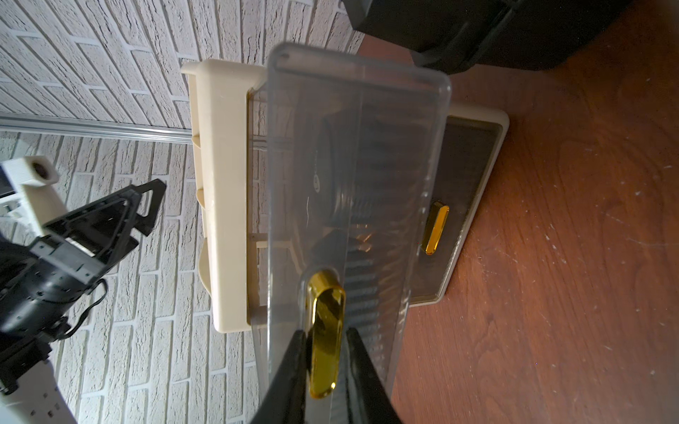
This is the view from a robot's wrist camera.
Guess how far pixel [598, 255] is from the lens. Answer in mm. approximately 159 millimetres
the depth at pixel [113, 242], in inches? approximately 10.6 inches
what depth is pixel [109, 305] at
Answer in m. approximately 0.605 metres
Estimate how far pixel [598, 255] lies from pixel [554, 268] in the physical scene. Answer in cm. approximately 2.8 centimetres
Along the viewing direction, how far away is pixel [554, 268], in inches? approximately 7.2 inches
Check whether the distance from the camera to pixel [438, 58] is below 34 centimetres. yes
